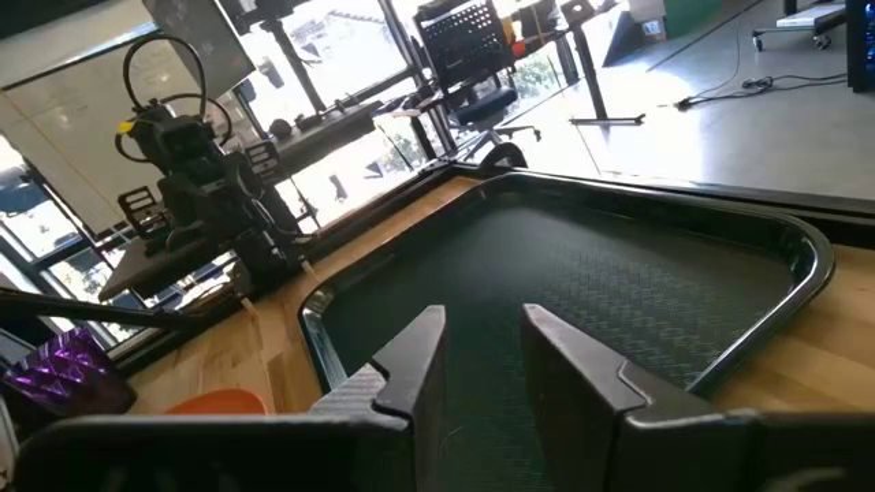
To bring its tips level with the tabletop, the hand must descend 182 mm.
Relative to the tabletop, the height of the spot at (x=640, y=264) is 0 mm.
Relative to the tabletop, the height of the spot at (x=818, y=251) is 21 mm.
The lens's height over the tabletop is 249 mm.
